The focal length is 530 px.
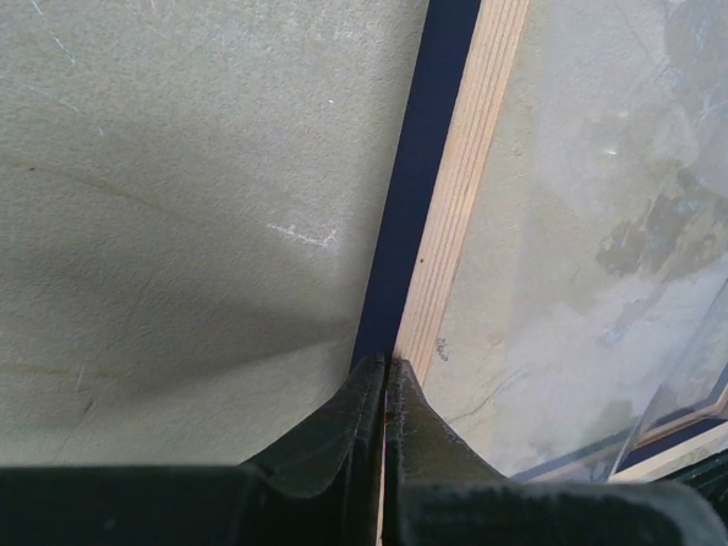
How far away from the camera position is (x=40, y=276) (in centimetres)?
11.3

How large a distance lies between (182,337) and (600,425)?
0.791ft

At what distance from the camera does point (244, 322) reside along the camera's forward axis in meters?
0.140

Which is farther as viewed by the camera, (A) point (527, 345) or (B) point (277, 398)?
(A) point (527, 345)

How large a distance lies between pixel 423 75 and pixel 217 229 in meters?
0.062

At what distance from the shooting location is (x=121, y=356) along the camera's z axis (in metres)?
0.129

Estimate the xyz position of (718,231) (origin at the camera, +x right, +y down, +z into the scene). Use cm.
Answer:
(18.1, -2.1, 25.0)

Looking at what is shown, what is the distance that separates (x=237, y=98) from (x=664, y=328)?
253 mm

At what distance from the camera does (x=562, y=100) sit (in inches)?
6.27

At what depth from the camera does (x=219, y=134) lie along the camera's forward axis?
11.6 cm

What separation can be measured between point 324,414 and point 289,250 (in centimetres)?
5.0

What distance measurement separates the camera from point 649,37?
0.542ft

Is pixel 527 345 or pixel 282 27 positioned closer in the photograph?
pixel 282 27

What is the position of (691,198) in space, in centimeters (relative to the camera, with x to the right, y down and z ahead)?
(14.9, -3.4, 22.4)

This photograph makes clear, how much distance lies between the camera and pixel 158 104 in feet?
0.356

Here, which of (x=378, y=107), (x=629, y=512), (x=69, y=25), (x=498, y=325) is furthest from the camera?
(x=498, y=325)

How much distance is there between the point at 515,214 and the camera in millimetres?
172

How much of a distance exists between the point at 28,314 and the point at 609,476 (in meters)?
0.321

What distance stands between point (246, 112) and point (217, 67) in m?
0.011

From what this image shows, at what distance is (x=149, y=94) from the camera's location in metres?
0.107

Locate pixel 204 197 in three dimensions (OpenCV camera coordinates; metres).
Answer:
(-0.035, -0.017, 0.121)

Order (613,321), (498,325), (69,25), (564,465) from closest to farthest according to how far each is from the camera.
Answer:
(69,25) < (498,325) < (613,321) < (564,465)
